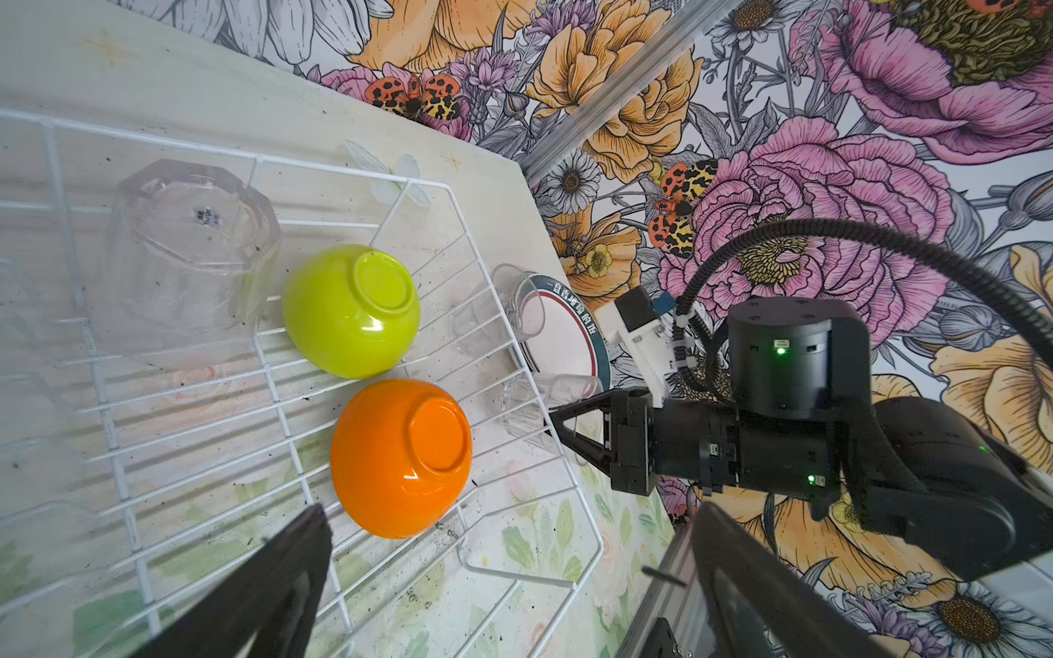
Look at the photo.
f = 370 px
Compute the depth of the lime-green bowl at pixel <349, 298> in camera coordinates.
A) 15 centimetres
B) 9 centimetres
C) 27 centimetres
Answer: C
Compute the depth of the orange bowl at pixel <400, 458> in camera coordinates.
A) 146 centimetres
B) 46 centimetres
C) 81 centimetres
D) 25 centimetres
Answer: D
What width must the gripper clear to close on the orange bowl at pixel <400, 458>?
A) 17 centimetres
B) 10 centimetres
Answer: B
